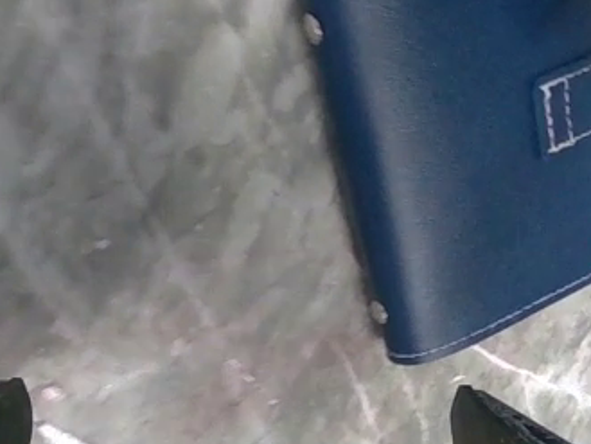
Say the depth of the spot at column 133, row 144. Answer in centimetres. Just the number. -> 17.2
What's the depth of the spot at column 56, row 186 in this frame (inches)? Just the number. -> 6.5
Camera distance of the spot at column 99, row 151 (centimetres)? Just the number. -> 16.9
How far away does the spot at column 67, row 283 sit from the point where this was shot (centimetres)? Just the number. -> 17.1
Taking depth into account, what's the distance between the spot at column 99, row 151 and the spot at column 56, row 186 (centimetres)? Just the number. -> 1.2
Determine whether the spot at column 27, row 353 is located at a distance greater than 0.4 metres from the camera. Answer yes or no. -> no
